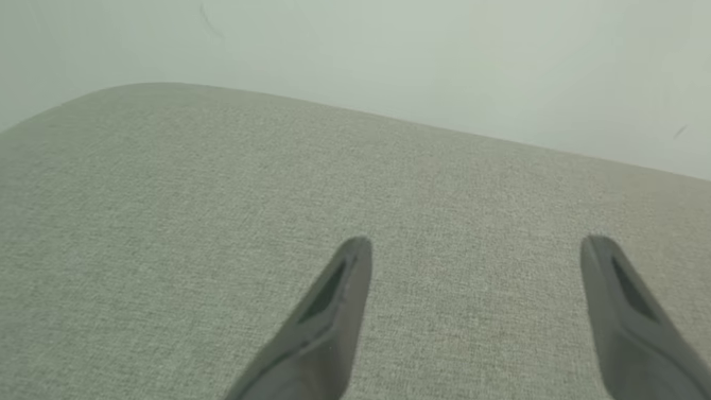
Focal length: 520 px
Input: Between point column 450, row 96 and point column 304, row 387, which is further from where the shot was taken?
Output: Point column 450, row 96
Input: Between point column 341, row 322 and point column 611, row 88, which is further from where the shot was taken?
Output: Point column 611, row 88
Input: depth from camera for point column 120, row 63
Output: 70.9 centimeters
Input: Give me the direct distance from point column 450, row 96 to point column 304, row 387.
Output: 58.9 centimeters
Input: Work out how far point column 281, row 73 is from the camera's viewpoint.
Output: 66.8 centimeters
Input: Work out how far point column 281, row 73 is from point column 341, row 322.
Output: 61.1 centimeters
Input: What's the as-the-crow-flies distance from point column 45, row 3 to point column 120, row 63?
Output: 10.1 centimeters
Input: Compute the depth of point column 45, row 3 in camera coordinates.
Output: 69.4 centimeters
